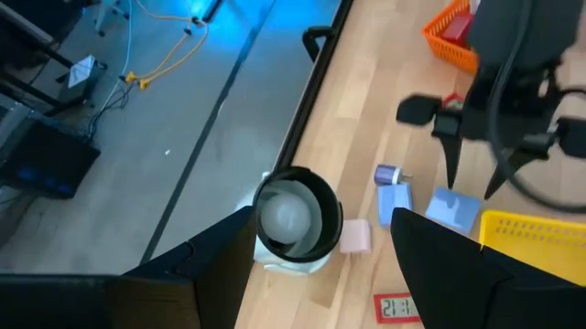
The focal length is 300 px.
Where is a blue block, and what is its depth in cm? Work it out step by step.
Location: (394, 195)
Edge pixels: (378, 206), (411, 202)
Size in pixels = √((411 - 378)² + (206 - 202)²) = 33 px
True size ≈ 4.4 cm
Distance = focal length · true size / size in pixels = 300 · 4.4 / 33 = 40.0 cm
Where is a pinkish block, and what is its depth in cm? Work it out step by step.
Location: (354, 238)
Edge pixels: (355, 219), (355, 252)
Size in pixels = 252 - 219 = 33 px
True size ≈ 4.6 cm
Distance = focal length · true size / size in pixels = 300 · 4.6 / 33 = 41.8 cm
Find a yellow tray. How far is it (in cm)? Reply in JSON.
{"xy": [542, 241], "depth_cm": 34.5}
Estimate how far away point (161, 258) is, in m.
0.065
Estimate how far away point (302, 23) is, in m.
2.124
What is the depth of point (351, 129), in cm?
52.6
